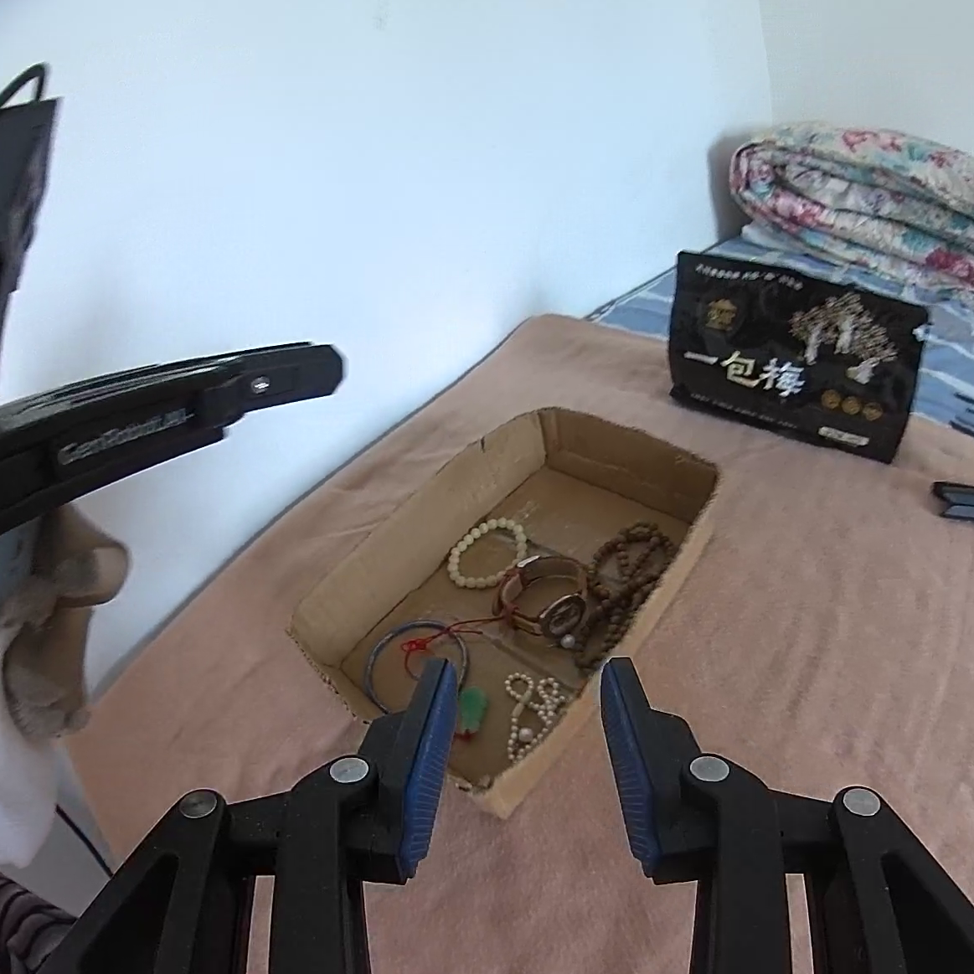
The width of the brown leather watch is 6.0 centimeters.
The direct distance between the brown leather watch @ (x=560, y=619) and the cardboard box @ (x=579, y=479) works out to 14.8 centimeters.
